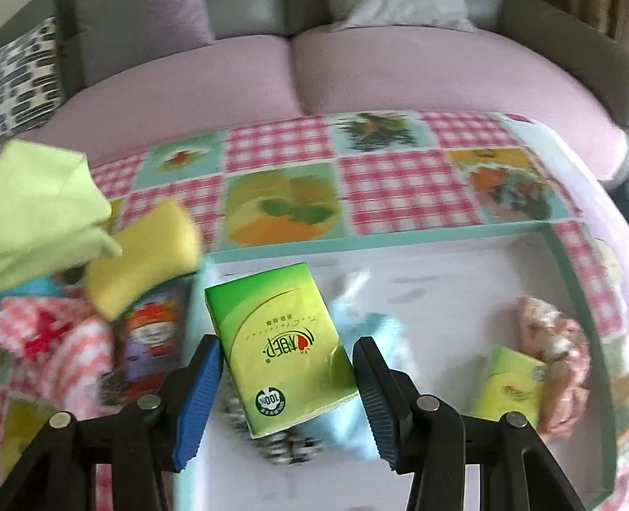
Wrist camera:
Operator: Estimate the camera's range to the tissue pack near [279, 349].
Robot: Close to 10.9 cm.
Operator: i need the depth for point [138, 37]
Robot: Around 56.8 cm.
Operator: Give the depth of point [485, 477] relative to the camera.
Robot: Roughly 6.0 cm from the viewpoint.
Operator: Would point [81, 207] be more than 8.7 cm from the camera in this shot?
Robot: yes
